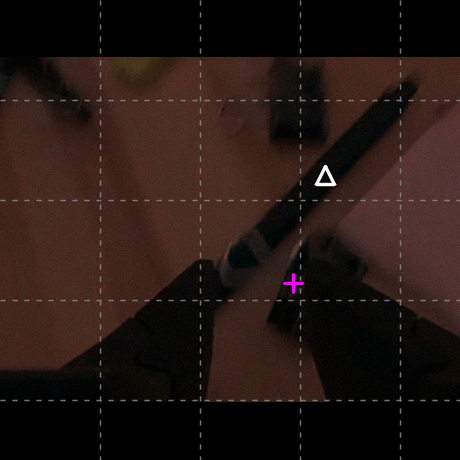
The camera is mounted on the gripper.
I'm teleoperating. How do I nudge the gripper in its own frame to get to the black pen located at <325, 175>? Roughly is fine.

27 mm to the right, 9 mm up, 51 mm forward

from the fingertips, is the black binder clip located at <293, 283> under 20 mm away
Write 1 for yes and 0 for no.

0

